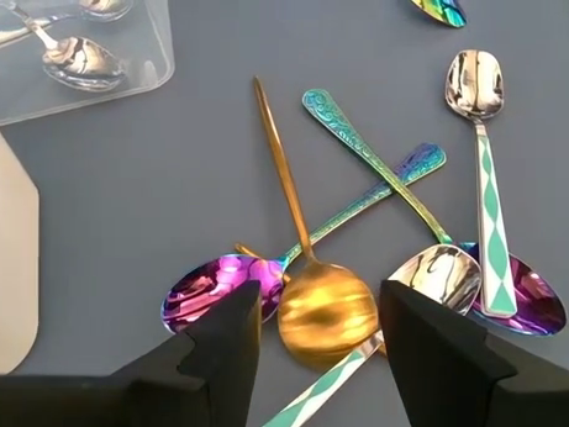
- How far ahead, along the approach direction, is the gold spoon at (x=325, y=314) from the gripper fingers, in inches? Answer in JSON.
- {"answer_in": 2.9}
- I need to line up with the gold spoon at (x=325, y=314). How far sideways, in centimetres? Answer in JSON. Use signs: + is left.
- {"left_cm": -1.1}
